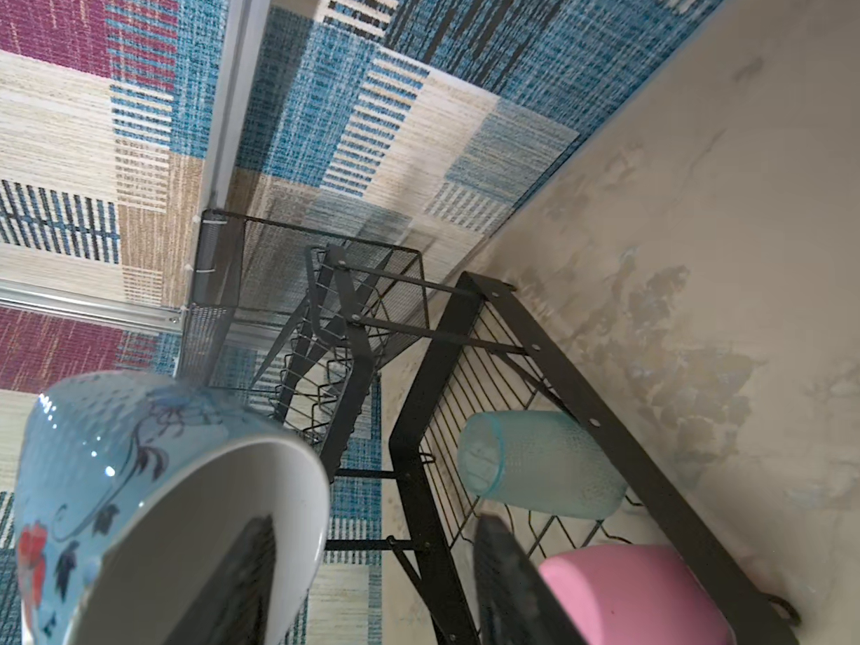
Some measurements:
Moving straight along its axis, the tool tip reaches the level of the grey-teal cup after 7.8 inches.
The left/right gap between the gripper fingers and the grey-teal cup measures 4.8 inches to the right.
